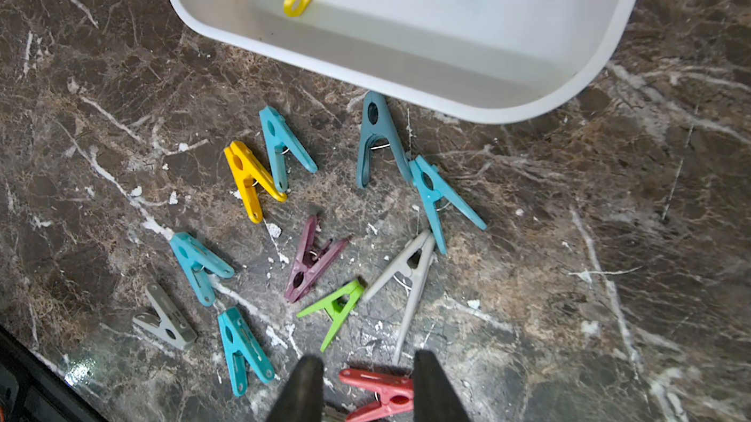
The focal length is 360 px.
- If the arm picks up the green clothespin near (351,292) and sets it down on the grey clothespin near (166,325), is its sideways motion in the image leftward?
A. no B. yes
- B
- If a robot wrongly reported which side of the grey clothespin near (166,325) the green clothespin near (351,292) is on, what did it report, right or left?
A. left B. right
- A
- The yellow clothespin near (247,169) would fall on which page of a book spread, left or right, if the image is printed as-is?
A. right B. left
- B
